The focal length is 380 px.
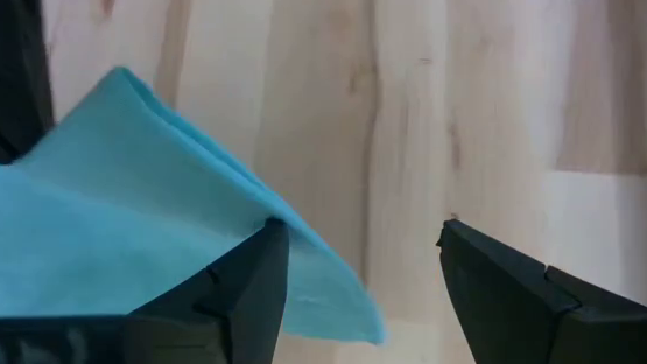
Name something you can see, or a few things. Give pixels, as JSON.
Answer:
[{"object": "cloth", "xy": [316, 277]}]

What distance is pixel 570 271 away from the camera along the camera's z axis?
0.155 m

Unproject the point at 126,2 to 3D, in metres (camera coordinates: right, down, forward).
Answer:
(-0.106, -0.096, 0.205)

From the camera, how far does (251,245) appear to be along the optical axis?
0.292 ft

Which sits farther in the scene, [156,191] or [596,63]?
[596,63]

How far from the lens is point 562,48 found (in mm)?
170

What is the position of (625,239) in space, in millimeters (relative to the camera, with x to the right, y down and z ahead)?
(127, 24, 154)

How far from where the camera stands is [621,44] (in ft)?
0.547

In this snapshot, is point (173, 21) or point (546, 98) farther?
point (173, 21)

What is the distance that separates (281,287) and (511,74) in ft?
0.476

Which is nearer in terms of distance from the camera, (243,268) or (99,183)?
(243,268)

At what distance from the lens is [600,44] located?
0.168m

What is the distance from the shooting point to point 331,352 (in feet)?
0.532

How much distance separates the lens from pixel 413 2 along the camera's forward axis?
0.184 metres

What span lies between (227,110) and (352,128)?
0.203 ft

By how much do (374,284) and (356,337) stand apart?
24 millimetres

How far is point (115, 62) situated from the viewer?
0.200 metres

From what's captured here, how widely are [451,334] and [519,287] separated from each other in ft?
0.334
